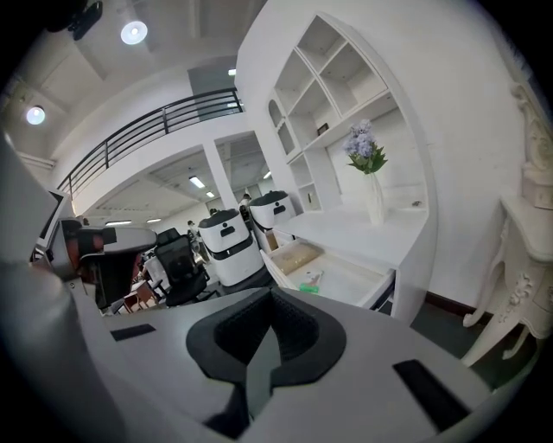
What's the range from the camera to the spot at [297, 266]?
61.0 cm
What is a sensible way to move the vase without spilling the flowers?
Grip it gently and keep it upright.
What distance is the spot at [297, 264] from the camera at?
61.0 cm
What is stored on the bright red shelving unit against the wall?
The shelving unit is white, not red.
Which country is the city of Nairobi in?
Nairobi is in Kenya.
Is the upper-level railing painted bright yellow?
No, the railing is dark.
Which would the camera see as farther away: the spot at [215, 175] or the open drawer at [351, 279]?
the spot at [215, 175]
